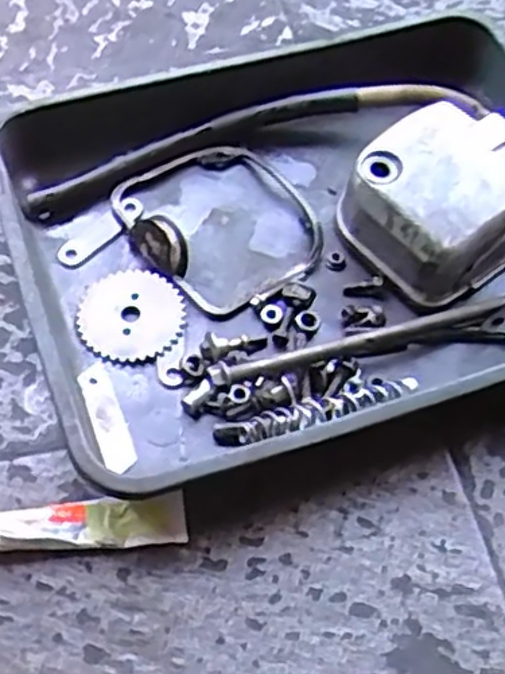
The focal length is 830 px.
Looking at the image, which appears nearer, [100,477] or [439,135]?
[100,477]

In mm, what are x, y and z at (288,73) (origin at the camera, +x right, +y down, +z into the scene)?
(24, -175, 567)

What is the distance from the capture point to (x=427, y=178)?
501 millimetres

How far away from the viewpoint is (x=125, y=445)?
0.451 metres

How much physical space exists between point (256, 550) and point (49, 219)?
25.4 cm

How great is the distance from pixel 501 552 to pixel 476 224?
18.4 cm

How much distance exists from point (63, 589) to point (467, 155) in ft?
1.121

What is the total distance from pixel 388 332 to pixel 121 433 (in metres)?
0.162

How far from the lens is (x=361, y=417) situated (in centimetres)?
41.9

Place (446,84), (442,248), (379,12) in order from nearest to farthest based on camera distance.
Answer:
(442,248), (446,84), (379,12)

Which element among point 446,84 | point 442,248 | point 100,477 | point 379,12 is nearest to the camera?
point 100,477

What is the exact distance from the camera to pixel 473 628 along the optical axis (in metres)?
0.414

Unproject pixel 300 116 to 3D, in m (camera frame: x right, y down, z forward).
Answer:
(0.033, -0.151, 0.583)

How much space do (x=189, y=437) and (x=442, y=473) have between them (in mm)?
141

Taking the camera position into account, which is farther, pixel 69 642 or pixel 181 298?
pixel 181 298

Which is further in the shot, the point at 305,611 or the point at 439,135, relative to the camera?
the point at 439,135

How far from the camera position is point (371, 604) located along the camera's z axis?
16.44 inches

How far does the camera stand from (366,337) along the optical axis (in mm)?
480

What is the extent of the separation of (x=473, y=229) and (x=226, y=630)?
261mm

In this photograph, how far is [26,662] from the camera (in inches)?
15.39

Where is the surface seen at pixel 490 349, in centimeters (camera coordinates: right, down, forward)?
(14.1, 0.8, 50.0)

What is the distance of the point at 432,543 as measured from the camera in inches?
17.22

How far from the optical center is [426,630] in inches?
16.28
